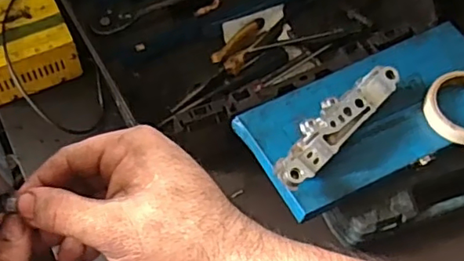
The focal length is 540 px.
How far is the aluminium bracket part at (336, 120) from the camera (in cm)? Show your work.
Edges: (388, 66), (279, 179)
Actual size: about 17.6 cm
Apparent size = sqrt((388 - 279)^2 + (179 - 66)^2) = 157 px
Depth = focal length * actual size / apparent size = 540 * 17.6 / 157 = 60.5 cm
